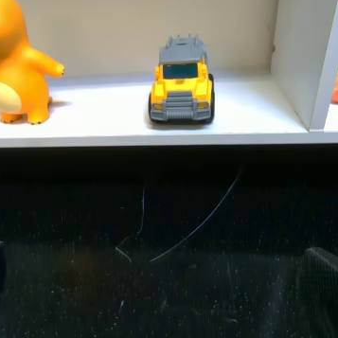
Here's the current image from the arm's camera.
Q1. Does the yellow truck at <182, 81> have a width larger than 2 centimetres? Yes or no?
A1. yes

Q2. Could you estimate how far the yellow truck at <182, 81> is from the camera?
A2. roughly 28.6 centimetres

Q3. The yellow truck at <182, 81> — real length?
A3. roughly 8.1 centimetres

